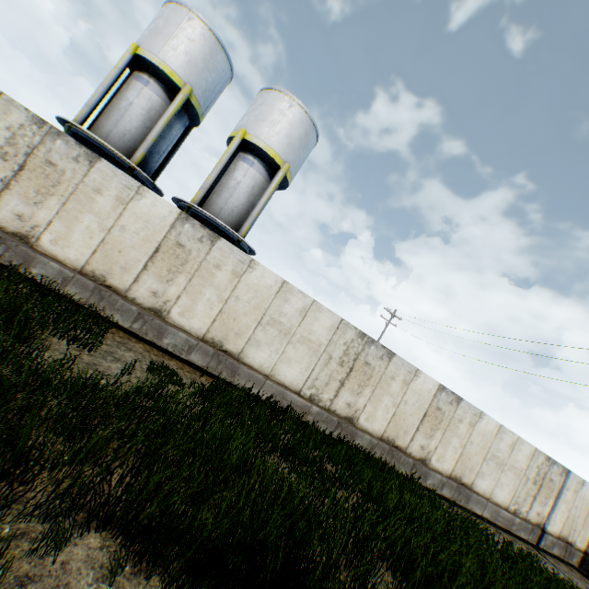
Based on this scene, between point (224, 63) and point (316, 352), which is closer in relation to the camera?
point (316, 352)

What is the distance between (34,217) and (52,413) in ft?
21.6

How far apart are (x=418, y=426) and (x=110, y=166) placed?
13260mm

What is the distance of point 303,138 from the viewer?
1572 centimetres

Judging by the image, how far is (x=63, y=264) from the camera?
7.82m

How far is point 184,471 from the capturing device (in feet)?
12.6

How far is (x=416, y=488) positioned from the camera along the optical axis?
9133 mm

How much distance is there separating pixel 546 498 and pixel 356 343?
39.7 ft

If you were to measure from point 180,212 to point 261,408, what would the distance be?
19.9 feet

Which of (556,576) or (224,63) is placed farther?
(224,63)

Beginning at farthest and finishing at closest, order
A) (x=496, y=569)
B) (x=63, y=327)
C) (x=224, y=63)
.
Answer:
1. (x=224, y=63)
2. (x=496, y=569)
3. (x=63, y=327)

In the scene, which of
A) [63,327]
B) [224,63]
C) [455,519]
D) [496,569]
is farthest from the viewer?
[224,63]

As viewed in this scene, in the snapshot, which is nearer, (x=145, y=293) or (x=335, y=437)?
(x=145, y=293)

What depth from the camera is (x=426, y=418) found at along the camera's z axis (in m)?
11.2

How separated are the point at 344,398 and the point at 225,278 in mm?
5780

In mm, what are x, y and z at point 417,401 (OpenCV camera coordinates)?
(4625, 4036, 11086)

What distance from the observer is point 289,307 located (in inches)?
377

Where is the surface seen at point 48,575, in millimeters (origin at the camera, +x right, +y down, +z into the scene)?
(-1861, 2126, 2227)

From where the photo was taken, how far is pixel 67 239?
25.7ft

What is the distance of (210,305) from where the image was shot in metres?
8.89

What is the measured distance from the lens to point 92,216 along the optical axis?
7961mm

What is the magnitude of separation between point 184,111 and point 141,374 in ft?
46.2

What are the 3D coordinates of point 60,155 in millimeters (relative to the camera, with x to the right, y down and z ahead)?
(-6126, -3647, 7703)
